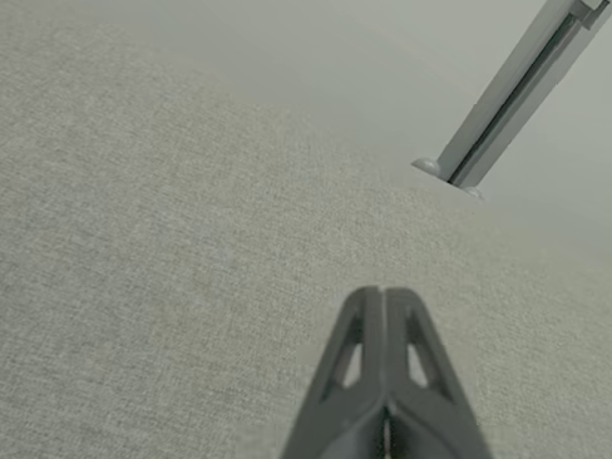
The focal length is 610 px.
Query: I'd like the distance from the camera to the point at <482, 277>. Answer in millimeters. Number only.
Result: 349
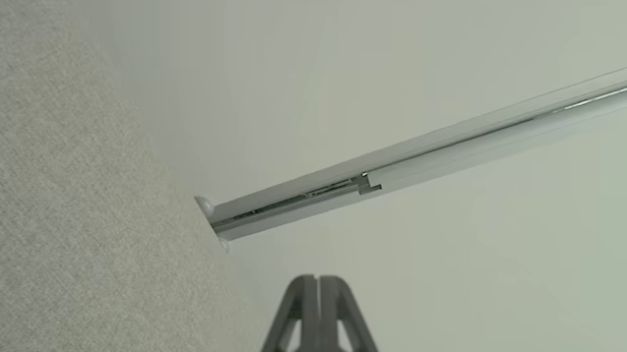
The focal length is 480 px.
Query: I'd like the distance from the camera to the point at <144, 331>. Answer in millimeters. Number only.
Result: 265
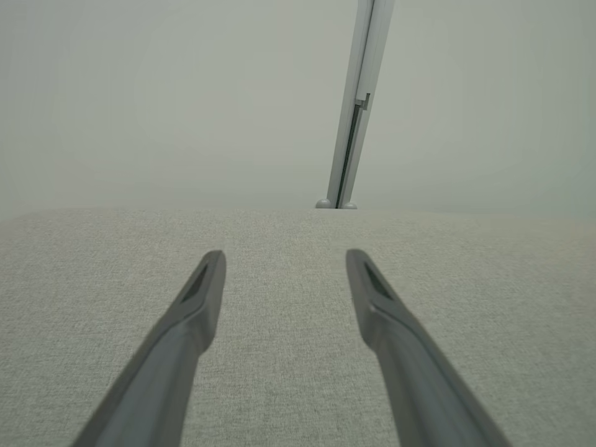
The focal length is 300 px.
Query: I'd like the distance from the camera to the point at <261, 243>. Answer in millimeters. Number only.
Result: 359
